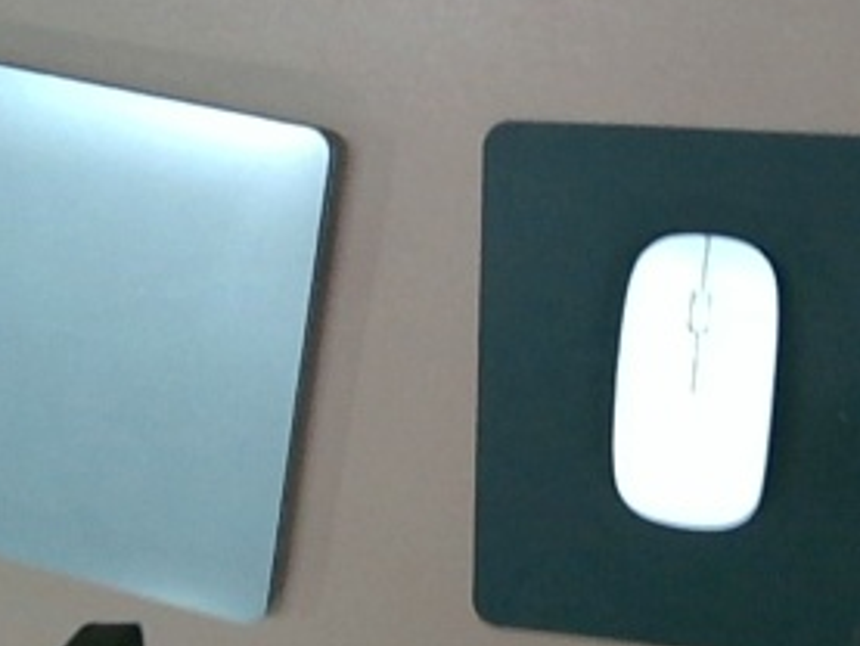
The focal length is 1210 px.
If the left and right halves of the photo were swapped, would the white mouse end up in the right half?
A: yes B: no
B
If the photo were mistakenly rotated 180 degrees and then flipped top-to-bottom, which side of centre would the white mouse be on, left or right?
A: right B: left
B
